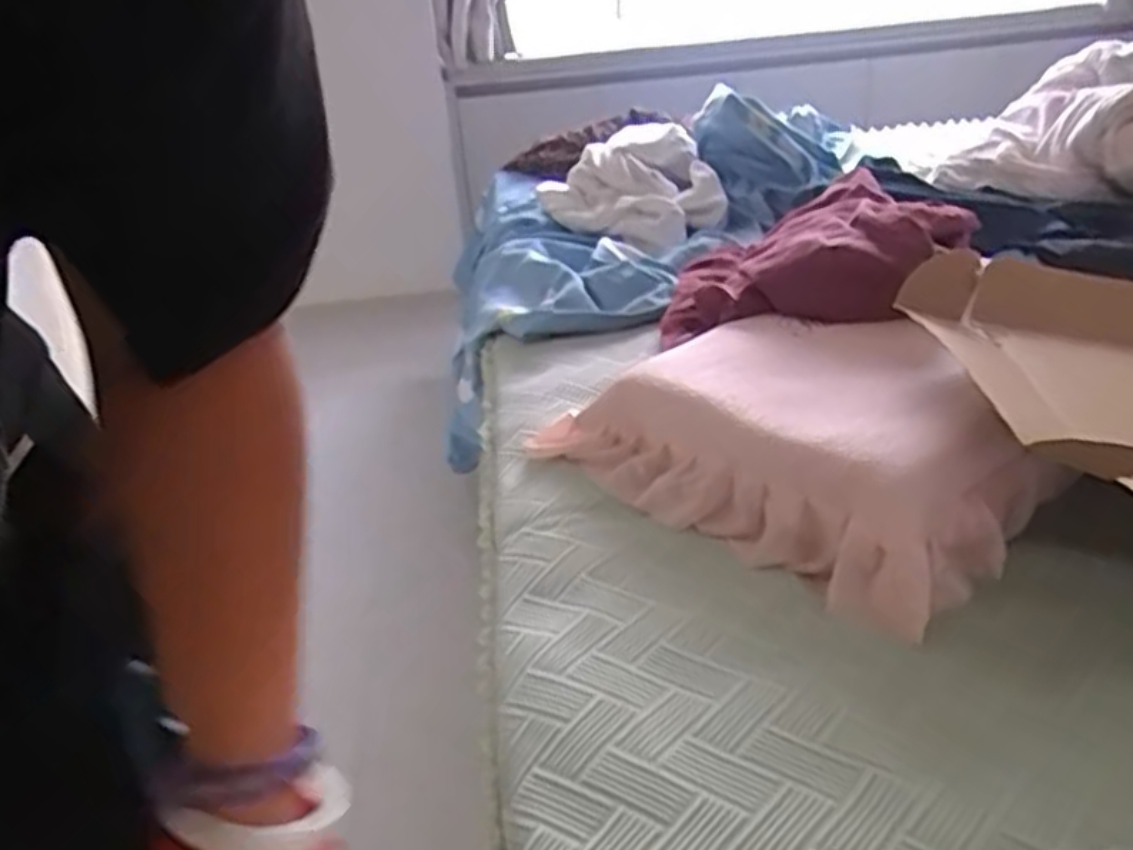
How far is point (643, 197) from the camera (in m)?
1.478
